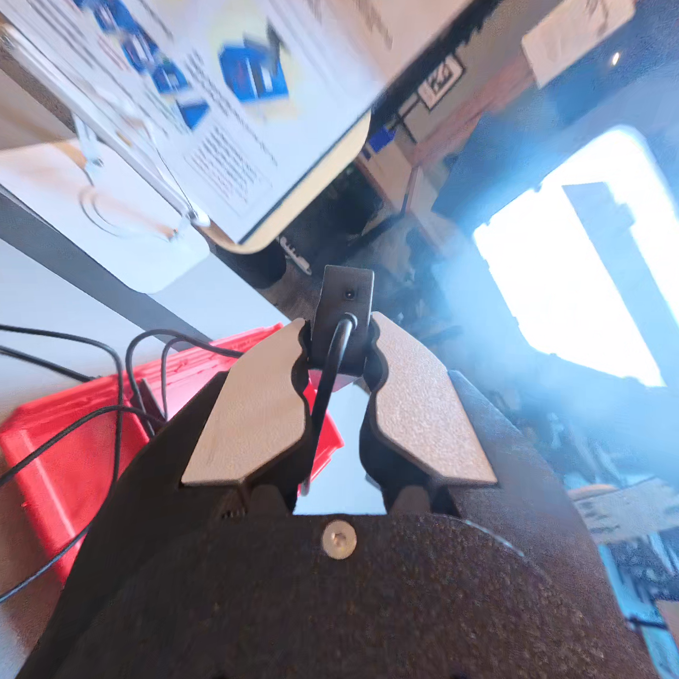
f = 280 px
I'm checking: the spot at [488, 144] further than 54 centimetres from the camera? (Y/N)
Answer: N
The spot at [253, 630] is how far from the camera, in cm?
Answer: Approximately 4 centimetres
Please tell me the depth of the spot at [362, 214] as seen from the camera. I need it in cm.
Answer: Approximately 203 centimetres
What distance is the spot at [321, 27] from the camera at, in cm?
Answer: Approximately 26 centimetres
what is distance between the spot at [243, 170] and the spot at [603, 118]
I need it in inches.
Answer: Approximately 12 inches
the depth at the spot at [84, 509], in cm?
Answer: Approximately 29 centimetres
